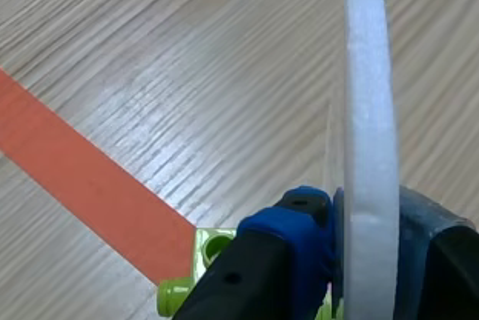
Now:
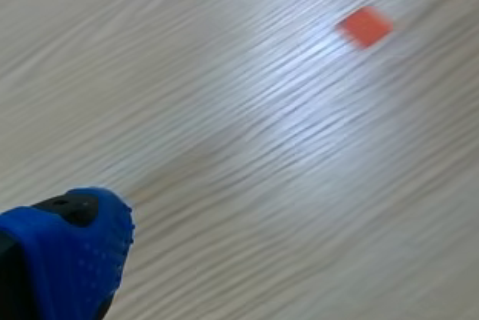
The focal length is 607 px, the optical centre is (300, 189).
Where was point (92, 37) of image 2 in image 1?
out of view
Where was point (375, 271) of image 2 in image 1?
out of view
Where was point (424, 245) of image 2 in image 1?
out of view
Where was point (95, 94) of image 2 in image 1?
out of view
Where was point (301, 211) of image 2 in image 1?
out of view
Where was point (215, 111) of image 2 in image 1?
out of view
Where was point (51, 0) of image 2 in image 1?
out of view
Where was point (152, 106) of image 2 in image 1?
out of view
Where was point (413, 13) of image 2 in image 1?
out of view
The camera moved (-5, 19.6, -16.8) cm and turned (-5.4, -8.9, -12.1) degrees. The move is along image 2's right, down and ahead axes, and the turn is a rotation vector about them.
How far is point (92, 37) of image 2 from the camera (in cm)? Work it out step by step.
In image 1: out of view, so can't triangulate
Estimated depth ≈ 30.5 cm
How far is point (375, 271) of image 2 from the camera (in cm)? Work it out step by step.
In image 1: out of view, so can't triangulate
Estimated depth ≈ 25.8 cm
